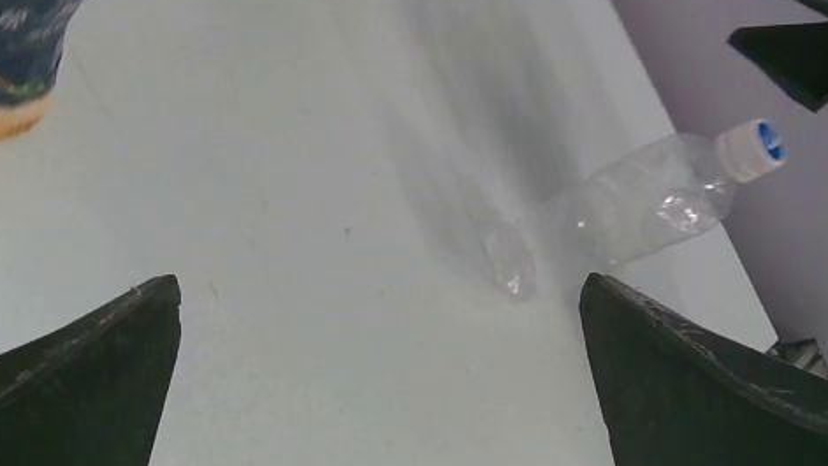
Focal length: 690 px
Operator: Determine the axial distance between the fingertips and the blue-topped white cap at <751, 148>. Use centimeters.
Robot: 18.4 centimetres
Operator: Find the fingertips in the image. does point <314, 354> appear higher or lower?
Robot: Lower
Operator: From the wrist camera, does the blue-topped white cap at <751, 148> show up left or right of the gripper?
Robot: Right
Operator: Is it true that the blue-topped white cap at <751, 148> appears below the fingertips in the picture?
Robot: No
